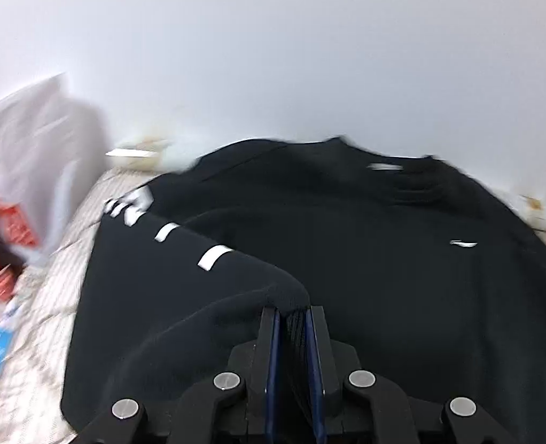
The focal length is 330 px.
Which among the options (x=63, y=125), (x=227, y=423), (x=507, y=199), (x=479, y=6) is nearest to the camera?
(x=227, y=423)

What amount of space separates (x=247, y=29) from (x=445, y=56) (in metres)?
0.27

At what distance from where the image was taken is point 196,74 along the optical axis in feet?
1.37

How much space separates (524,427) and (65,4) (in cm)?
73.4

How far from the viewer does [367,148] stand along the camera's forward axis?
1.510 ft

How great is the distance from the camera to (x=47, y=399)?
0.625 feet

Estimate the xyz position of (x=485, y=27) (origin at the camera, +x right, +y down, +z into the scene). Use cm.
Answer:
(28.6, -27.0, 32.4)

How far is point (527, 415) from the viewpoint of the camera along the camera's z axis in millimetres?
180

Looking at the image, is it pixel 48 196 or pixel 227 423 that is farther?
pixel 48 196

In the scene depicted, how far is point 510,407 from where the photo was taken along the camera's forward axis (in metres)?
0.19

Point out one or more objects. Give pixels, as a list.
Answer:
- lettered sleeve cuff [291, 295]

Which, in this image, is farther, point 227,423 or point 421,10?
point 421,10

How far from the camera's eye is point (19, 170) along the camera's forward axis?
357mm

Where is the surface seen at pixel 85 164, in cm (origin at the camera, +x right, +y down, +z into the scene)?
(-29.0, -8.9, 44.9)

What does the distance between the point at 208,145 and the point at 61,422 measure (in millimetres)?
392

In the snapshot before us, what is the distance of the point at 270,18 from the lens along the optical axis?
0.37m

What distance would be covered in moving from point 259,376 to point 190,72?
1.416 ft

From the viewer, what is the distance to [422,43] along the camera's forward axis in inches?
13.77
